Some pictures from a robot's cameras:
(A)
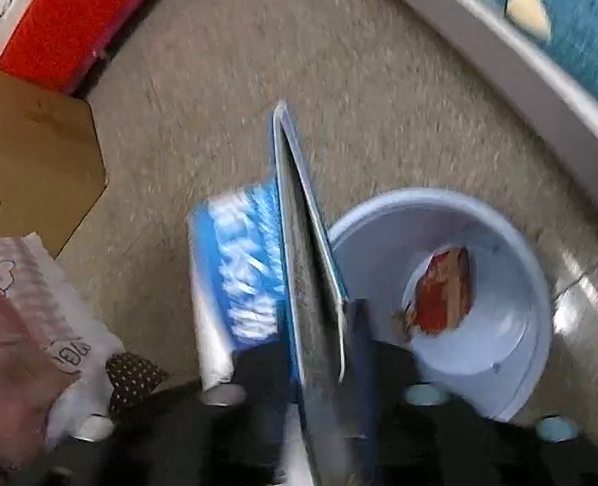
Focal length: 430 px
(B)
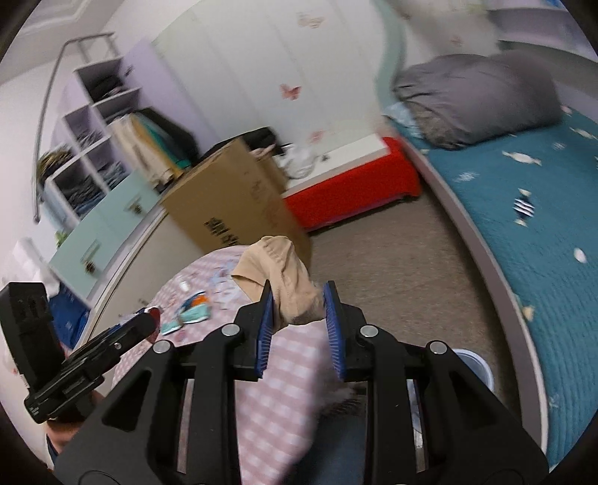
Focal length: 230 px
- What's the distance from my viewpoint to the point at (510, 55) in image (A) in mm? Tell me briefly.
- 231 mm from the camera.
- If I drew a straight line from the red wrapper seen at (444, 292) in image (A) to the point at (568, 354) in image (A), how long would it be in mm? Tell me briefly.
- Close to 211 mm.
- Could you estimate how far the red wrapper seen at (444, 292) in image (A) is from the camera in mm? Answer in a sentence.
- The depth is 552 mm.
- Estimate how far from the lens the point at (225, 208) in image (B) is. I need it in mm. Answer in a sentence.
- It's about 1026 mm away.
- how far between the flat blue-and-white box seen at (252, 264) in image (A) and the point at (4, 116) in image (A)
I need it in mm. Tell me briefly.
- Around 1091 mm, point to point.
